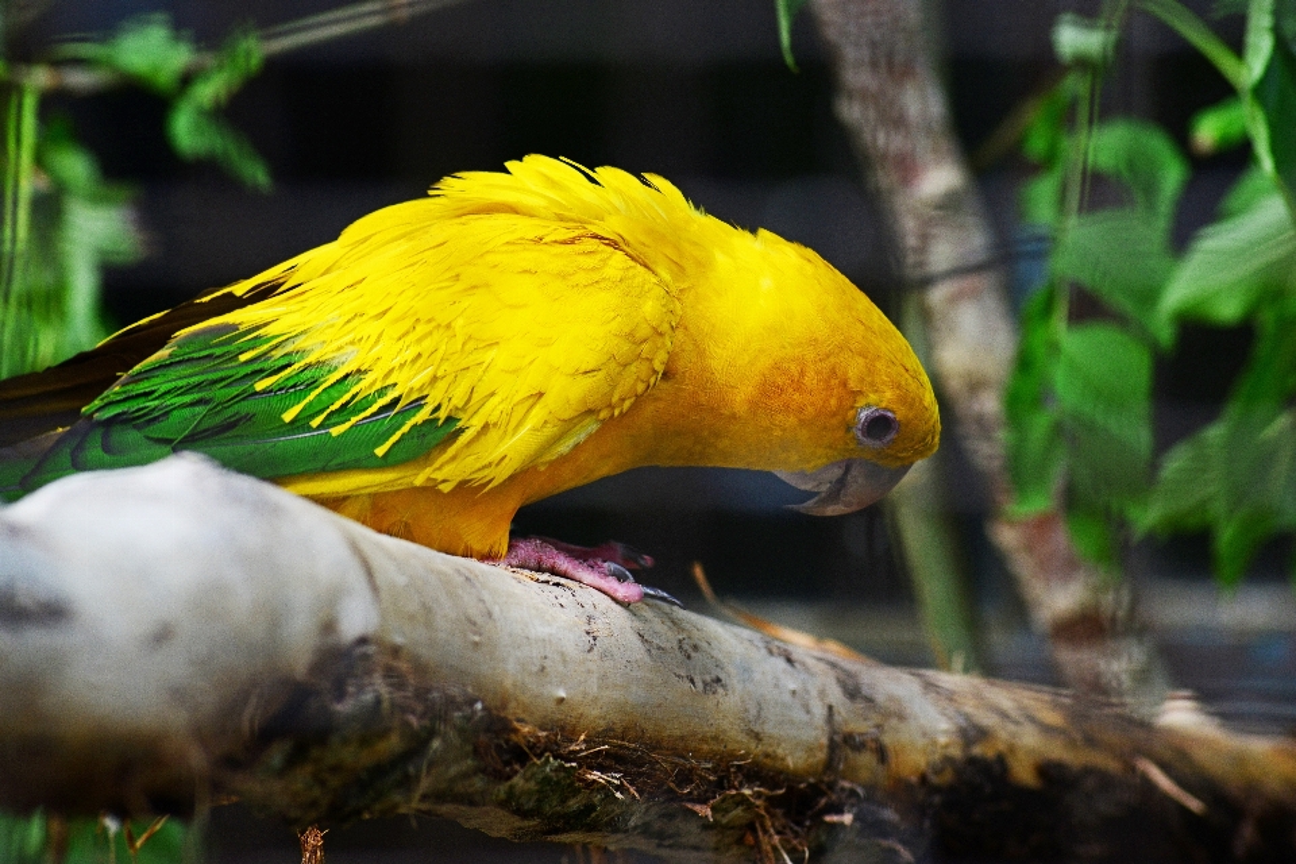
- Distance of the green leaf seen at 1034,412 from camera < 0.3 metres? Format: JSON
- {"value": false}
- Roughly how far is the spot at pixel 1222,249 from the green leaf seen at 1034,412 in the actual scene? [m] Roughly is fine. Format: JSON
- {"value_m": 0.07}
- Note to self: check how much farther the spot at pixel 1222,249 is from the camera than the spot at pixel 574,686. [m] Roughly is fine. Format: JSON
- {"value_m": 0.14}
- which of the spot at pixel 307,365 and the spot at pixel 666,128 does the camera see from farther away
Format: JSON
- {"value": "spot at pixel 666,128"}
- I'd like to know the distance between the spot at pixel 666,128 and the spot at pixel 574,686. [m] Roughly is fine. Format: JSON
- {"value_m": 0.20}
